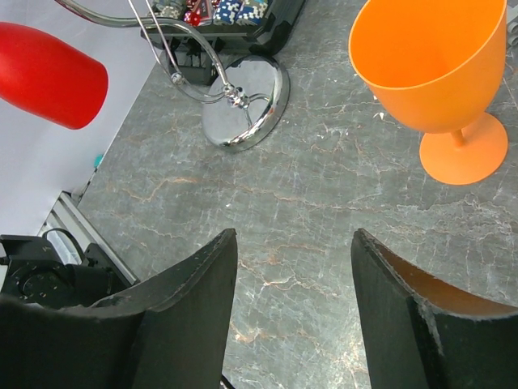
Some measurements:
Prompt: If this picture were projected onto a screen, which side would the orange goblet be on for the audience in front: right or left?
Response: right

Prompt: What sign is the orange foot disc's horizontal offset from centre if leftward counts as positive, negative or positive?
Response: negative

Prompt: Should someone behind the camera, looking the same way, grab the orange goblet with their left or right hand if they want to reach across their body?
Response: left

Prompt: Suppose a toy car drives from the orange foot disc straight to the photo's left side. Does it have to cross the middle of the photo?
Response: yes

